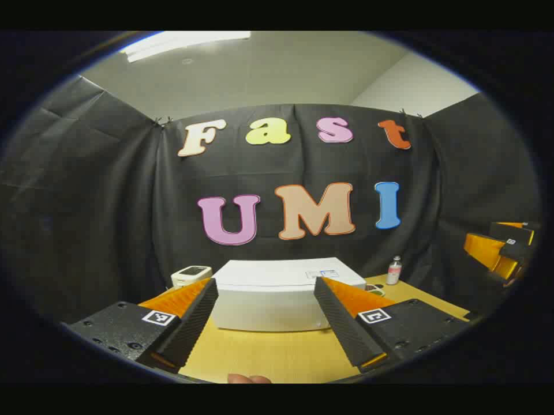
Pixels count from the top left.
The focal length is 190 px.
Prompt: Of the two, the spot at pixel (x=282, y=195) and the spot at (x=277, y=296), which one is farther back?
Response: Between the spot at (x=277, y=296) and the spot at pixel (x=282, y=195), the one that lies farther from the camera is the spot at pixel (x=282, y=195).

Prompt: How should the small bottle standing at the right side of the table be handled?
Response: Grip it gently around its body and keep it upright so that it doesn't tip or spill.

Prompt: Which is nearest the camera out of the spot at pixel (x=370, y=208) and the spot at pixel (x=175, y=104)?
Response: Comparing the spot at pixel (x=370, y=208) and the spot at pixel (x=175, y=104), the smaller distance from the camera belongs to the spot at pixel (x=370, y=208).

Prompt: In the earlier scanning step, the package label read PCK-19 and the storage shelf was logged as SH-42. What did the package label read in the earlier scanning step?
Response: PCK-19

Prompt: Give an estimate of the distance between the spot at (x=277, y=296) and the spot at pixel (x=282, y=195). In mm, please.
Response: In the real scene, the spot at (x=277, y=296) and the spot at pixel (x=282, y=195) are separated by 523mm, point to point.

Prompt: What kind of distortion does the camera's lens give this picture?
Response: Wide-angle fisheye distortion

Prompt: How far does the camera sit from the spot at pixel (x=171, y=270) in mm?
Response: The spot at pixel (x=171, y=270) has a depth from the camera of 808mm.

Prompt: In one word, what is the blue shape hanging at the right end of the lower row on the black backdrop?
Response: Letter

